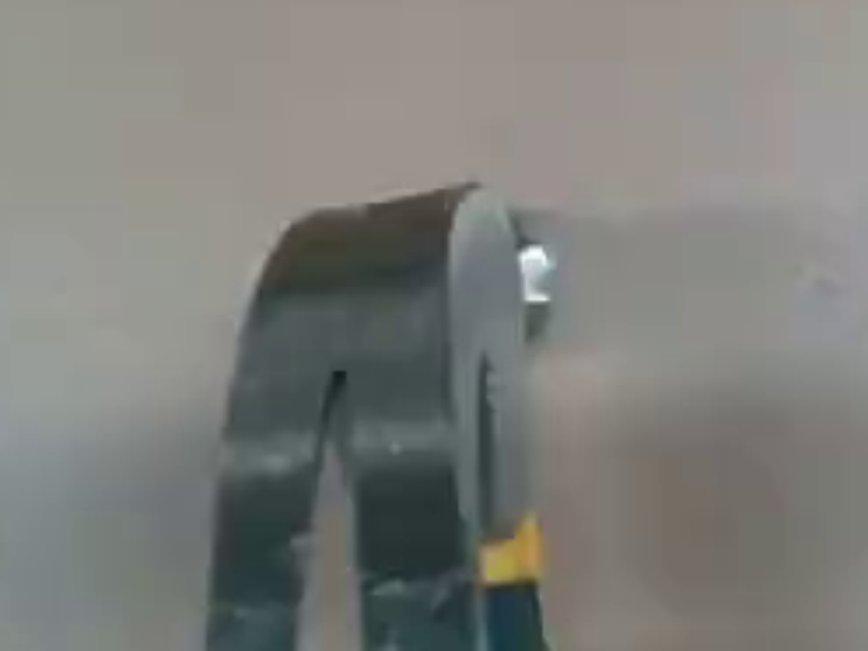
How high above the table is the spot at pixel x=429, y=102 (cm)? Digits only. 0.0
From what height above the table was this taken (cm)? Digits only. 20.5
